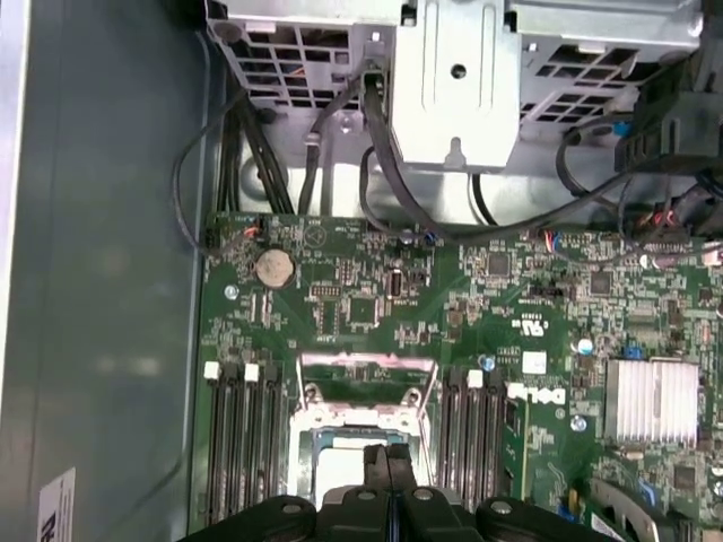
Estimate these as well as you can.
How much jaw opening does the coin battery require? In inches, please. Round it. -> 1
Distance from the coin battery @ [273, 265] to the silver heatsink @ [652, 402]? In inches, please. Round it. -> 8
